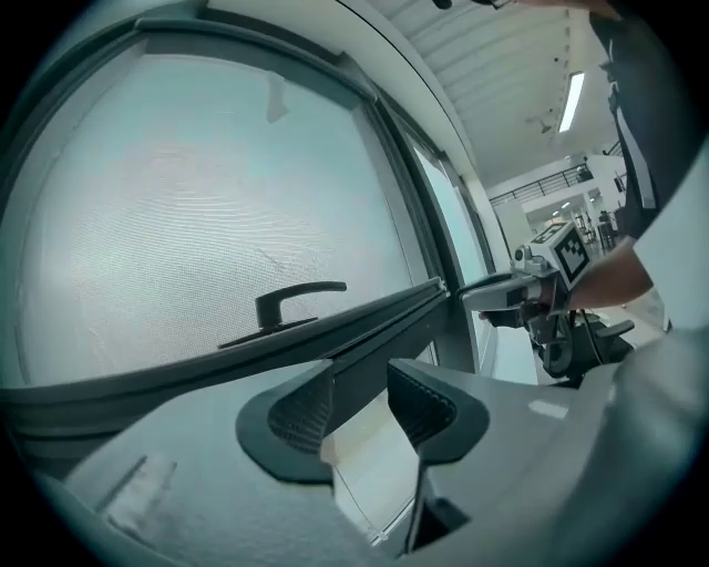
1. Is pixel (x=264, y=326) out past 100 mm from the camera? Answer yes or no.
Yes
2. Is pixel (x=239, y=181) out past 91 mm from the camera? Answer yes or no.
Yes
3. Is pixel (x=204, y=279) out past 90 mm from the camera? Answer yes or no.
Yes
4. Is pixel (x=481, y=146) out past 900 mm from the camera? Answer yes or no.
Yes
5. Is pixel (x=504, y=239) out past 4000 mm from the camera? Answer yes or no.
No
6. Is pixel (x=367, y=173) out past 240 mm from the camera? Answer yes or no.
Yes
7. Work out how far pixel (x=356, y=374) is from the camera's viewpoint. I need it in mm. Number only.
175
